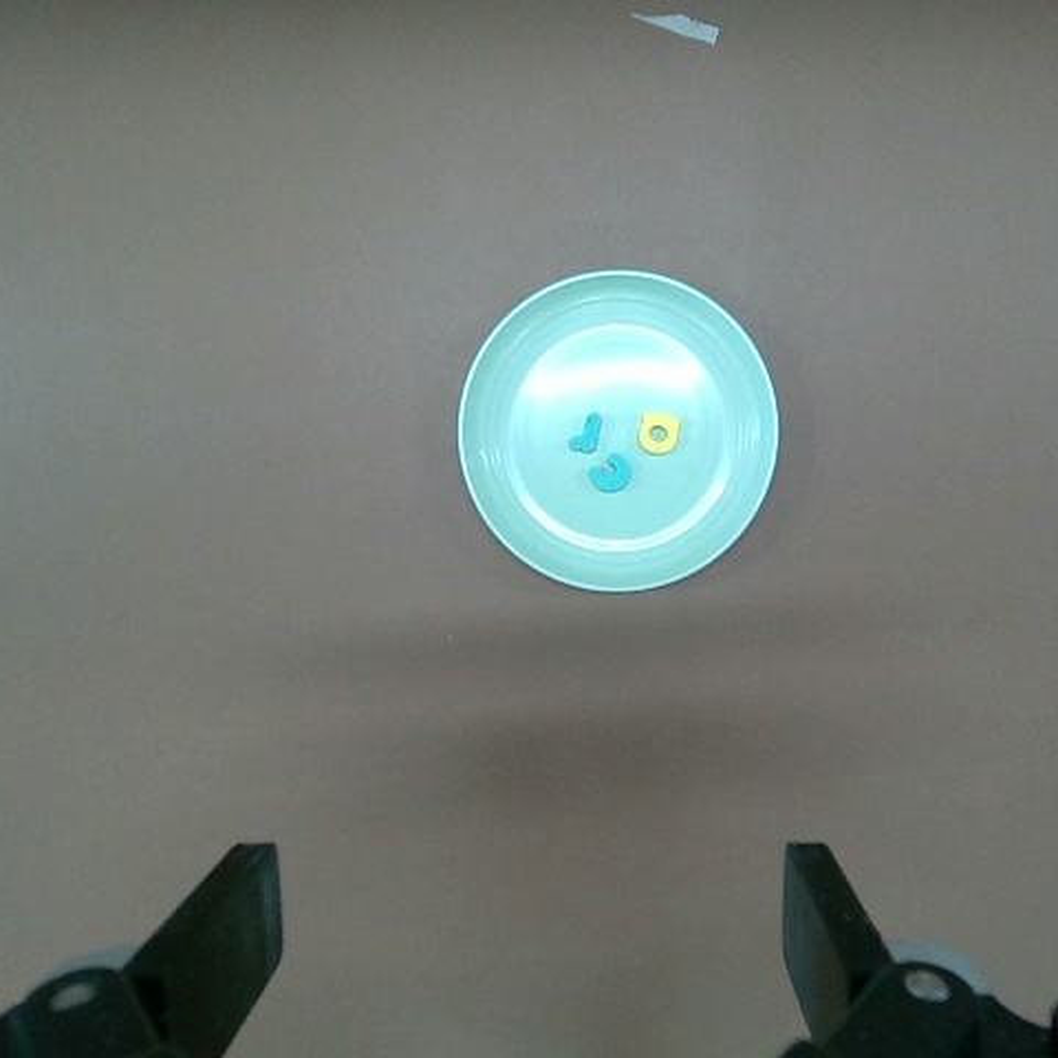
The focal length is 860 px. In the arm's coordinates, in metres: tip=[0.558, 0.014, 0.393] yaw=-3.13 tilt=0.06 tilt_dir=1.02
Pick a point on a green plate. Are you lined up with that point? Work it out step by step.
Green plate: pixel (618, 408)
Spot straight below the gripper: (591, 554)
Error right in the picture ≈ 0.018 m
Error up in the picture ≈ 0.092 m
Picture right, in the arm's axes = (cos(yaw), sin(yaw)) = (cos(-3.13), sin(-3.13)) = (-1.000, -0.012)
Picture up, in the arm's axes = (-sin(yaw), cos(yaw)) = (0.012, -1.000)
Move = error right × picture right + error up × picture up = 0.018 × (-1.000, -0.012) + 0.092 × (0.012, -1.000) = (-0.017, -0.092) m
New position = tip + move = (0.558, 0.014) + (-0.017, -0.092) = (0.541, -0.078) m
Length of the move = √((-0.017)² + (-0.092)²) = 0.094 m
Lined up (within 0.02 m)? 0.094 ≥ 0.02, so no
